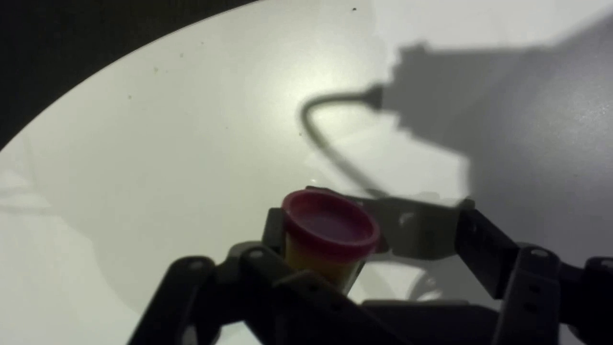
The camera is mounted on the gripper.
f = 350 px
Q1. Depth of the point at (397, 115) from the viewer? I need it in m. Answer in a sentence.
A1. In camera coordinates, the point at (397, 115) has a depth of 0.18 metres.

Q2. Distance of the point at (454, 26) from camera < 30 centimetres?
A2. yes

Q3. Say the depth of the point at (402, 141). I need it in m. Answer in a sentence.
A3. The point at (402, 141) is at a depth of 0.18 metres.

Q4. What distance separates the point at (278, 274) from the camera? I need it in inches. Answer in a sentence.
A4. Seen from the camera, the point at (278, 274) lies at a depth of 4 inches.

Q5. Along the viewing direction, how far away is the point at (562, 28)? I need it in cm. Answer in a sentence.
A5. The camera sees the point at (562, 28) at a depth of 16 centimetres.

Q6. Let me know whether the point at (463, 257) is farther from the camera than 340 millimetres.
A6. no

